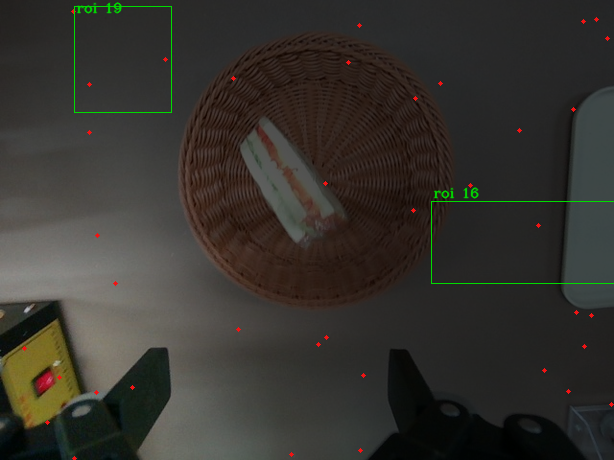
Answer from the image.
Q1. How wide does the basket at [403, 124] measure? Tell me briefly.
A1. From the image, the width of the basket at [403, 124] is estimated at 29.0 cm.

